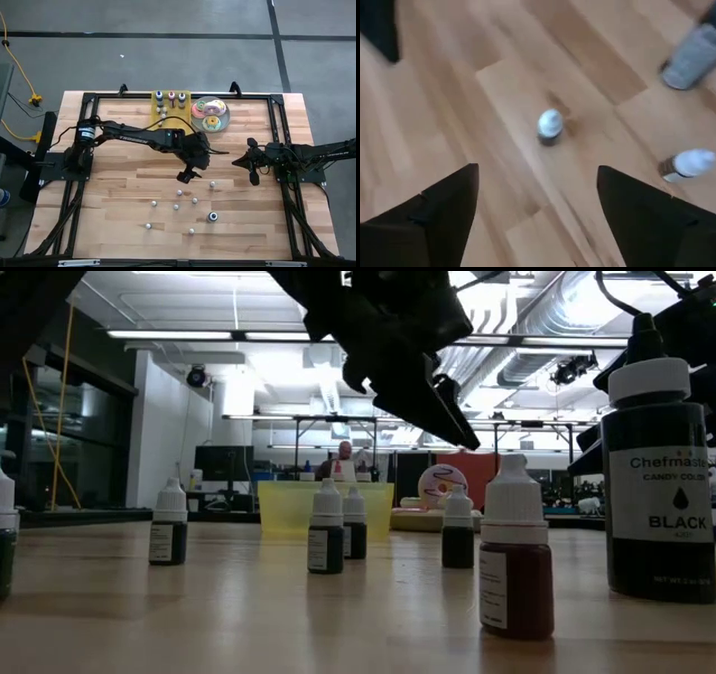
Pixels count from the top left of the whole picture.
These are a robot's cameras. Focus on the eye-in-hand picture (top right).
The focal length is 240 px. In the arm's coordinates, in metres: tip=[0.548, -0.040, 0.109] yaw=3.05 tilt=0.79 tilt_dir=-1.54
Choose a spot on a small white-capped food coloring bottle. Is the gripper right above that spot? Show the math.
Small white-capped food coloring bottle: pixel (550, 127)
Going straight down, the gripper lands at: (548, 207)
Offset right in the picture ≈ 0.004 m
Offset up in the picture ≈ 0.051 m
Picture right, in the arm's axes = (cos(yaw), sin(yaw)) = (cos(3.05), sin(3.05)) = (-0.996, 0.091)
Picture up, in the arm's axes = (-sin(yaw), cos(yaw)) = (-0.091, -0.996)
Move = offset right * picture right + offset up * picture up = 0.004 * (-0.996, 0.091) + 0.051 * (-0.091, -0.996) = (-0.009, -0.050) m
Goal = tip + move = (0.548, -0.040) + (-0.009, -0.050) = (0.539, -0.090) m
Distance to move = sqrt((-0.009)^2 + (-0.050)^2) = 0.051 m
Lined up (within 0.02 m)? 0.051 >= 0.02, so no
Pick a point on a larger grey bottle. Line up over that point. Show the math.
Larger grey bottle: pixel (694, 51)
Going straight down, the gripper lands at: (548, 207)
Offset right in the picture ≈ 0.117 m
Offset up in the picture ≈ 0.105 m
Picture right, in the arm's axes = (cos(yaw), sin(yaw)) = (cos(3.05), sin(3.05)) = (-0.996, 0.091)
Picture up, in the arm's axes = (-sin(yaw), cos(yaw)) = (-0.091, -0.996)
Move = offset right * picture right + offset up * picture up = 0.117 * (-0.996, 0.091) + 0.105 * (-0.091, -0.996) = (-0.126, -0.094) m
Goal = tip + move = (0.548, -0.040) + (-0.126, -0.094) = (0.422, -0.134) m
Distance to move = sqrt((-0.126)^2 + (-0.094)^2) = 0.157 m
Lined up already (within 0.02 m)? 0.157 >= 0.02, so no
